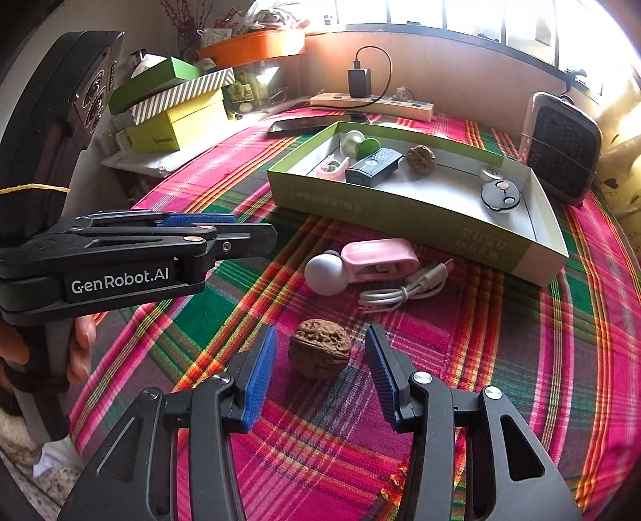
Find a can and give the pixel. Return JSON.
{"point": null}
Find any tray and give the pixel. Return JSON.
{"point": [420, 216]}
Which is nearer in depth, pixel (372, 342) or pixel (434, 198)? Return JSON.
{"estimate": "pixel (372, 342)"}
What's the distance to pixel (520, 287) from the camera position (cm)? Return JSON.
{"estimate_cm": 14}
